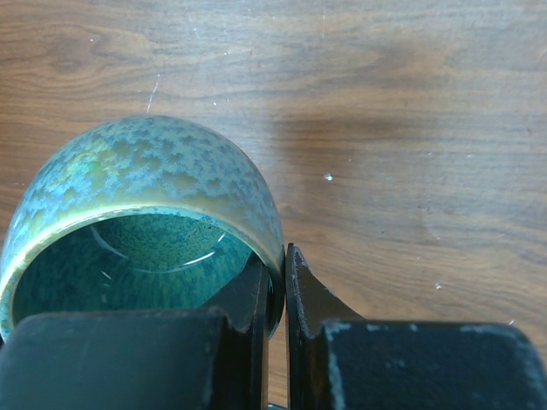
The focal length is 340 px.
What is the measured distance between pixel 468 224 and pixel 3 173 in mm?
470

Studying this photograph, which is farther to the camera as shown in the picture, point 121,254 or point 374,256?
point 374,256

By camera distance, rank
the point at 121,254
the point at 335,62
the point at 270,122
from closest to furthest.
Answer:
the point at 121,254, the point at 335,62, the point at 270,122

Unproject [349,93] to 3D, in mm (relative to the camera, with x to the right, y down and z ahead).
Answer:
(51, -75, 231)

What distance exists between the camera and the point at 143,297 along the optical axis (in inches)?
6.53

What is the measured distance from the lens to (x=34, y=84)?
12.69 inches

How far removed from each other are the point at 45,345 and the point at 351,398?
0.03m

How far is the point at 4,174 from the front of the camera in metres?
0.39

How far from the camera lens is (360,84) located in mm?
226

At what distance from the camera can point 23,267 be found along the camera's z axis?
0.317 feet

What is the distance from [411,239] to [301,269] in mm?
175

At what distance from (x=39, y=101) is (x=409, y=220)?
349 millimetres

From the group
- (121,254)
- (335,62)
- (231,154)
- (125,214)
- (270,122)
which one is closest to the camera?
(125,214)

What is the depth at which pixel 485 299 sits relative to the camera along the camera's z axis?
25.5 cm

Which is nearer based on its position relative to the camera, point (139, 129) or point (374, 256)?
point (139, 129)

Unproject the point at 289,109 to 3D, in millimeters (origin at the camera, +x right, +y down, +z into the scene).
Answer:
(11, -69, 249)

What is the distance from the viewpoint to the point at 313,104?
0.24m

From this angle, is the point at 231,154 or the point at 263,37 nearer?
the point at 231,154

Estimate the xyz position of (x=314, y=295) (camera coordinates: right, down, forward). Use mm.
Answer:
(11, 23, 88)

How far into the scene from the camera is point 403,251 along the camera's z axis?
0.26 metres

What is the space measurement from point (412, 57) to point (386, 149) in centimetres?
6.0

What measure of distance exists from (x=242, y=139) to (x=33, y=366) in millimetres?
249

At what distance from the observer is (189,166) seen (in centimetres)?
10.7
